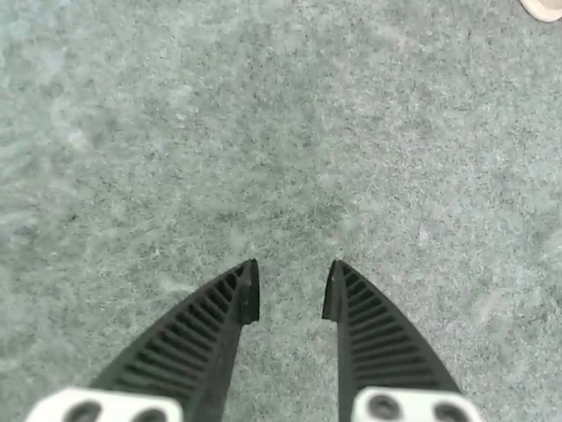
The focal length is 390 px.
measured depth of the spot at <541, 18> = 26cm.
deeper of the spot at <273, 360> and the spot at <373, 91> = The spot at <373, 91>.
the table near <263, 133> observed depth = 20cm.
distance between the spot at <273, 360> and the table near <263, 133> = 11cm.
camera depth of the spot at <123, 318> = 16cm.
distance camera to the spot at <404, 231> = 20cm.
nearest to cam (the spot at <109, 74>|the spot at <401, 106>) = The spot at <109, 74>.
